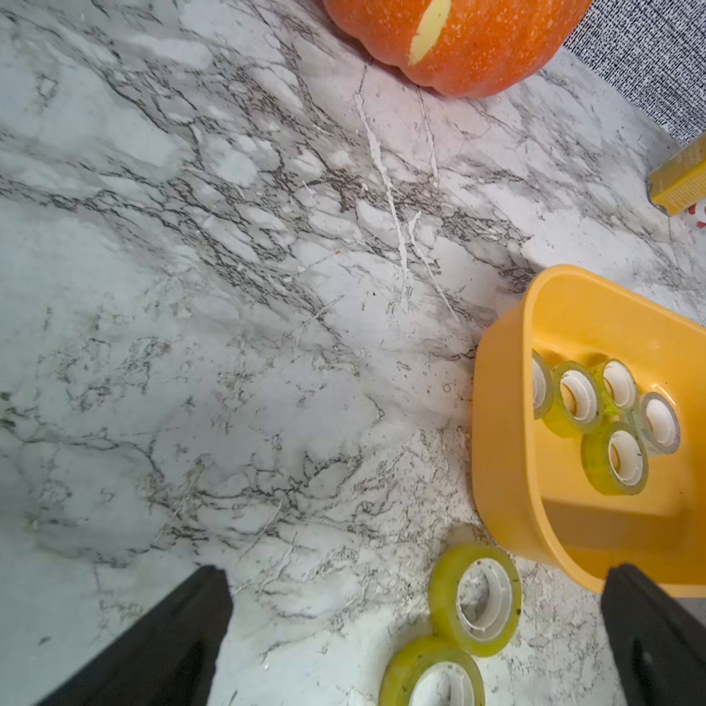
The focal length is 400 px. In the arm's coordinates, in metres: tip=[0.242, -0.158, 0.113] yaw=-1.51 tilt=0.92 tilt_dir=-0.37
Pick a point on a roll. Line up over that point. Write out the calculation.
Roll: pixel (481, 633)
Spot straight below the gripper: (301, 547)
Gap right in the image ~ 0.089 m
Gap up in the image ~ -0.039 m
Image right, in the arm's axes = (cos(yaw), sin(yaw)) = (cos(-1.51), sin(-1.51)) = (0.061, -0.998)
Image up, in the arm's axes = (-sin(yaw), cos(yaw)) = (0.998, 0.061)
Move = gap right * image right + gap up * image up = 0.089 * (0.061, -0.998) + (-0.039) * (0.998, 0.061) = (-0.033, -0.091) m
Target = tip + move = (0.242, -0.158) + (-0.033, -0.091) = (0.209, -0.249) m
Distance to move = sqrt((-0.033)**2 + (-0.091)**2) = 0.097 m
Lined up to begin with (within 0.02 m)? 0.097 >= 0.02, so no
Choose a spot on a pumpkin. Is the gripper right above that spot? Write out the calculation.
Pumpkin: pixel (465, 47)
Spot straight below the gripper: (301, 547)
Gap right in the image ~ 0.061 m
Gap up in the image ~ 0.263 m
Image right, in the arm's axes = (cos(yaw), sin(yaw)) = (cos(-1.51), sin(-1.51)) = (0.061, -0.998)
Image up, in the arm's axes = (-sin(yaw), cos(yaw)) = (0.998, 0.061)
Move = gap right * image right + gap up * image up = 0.061 * (0.061, -0.998) + 0.263 * (0.998, 0.061) = (0.266, -0.045) m
Target = tip + move = (0.242, -0.158) + (0.266, -0.045) = (0.508, -0.203) m
Distance to move = sqrt(0.266**2 + (-0.045)**2) = 0.270 m
Lined up (within 0.02 m)? 0.270 >= 0.02, so no
